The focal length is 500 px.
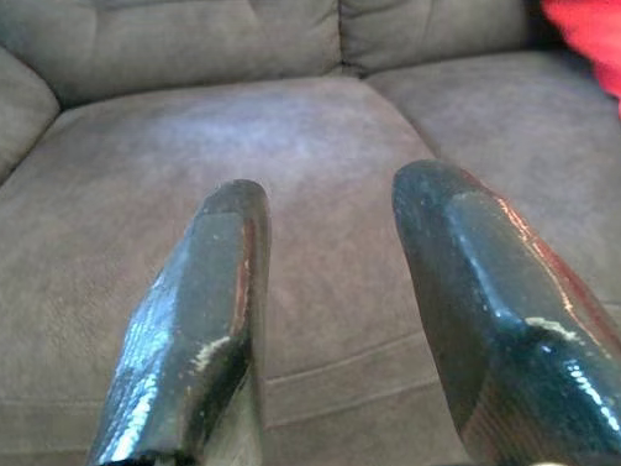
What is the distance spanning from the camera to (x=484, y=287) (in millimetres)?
63

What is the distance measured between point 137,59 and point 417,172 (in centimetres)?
70.9

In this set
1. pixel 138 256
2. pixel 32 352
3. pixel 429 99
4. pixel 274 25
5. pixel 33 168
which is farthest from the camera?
pixel 274 25

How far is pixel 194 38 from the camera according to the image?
2.312 feet

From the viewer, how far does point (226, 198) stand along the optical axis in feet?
0.26

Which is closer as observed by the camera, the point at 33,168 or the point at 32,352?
the point at 32,352

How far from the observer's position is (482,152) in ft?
1.73

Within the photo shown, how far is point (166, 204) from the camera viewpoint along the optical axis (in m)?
0.44

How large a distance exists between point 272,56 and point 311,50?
66 millimetres

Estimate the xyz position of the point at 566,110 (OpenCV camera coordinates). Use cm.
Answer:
(28.8, -13.9, 56.6)

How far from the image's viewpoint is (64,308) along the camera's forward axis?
377 mm

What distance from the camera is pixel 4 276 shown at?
0.39m

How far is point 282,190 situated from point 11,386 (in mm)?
267

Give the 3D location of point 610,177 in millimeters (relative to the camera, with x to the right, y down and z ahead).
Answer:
(283, -53, 479)

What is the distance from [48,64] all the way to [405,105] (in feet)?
1.67

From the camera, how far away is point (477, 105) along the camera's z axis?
23.86 inches

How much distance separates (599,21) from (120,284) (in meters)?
0.63

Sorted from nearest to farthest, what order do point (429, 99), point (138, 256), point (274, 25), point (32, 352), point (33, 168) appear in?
point (32, 352) → point (138, 256) → point (33, 168) → point (429, 99) → point (274, 25)

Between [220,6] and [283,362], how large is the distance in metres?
0.55

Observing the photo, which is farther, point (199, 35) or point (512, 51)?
point (512, 51)

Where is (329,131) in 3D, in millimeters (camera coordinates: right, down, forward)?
(19, -114, 547)

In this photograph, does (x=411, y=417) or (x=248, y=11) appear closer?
(x=411, y=417)

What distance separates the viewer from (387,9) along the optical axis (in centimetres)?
77.1
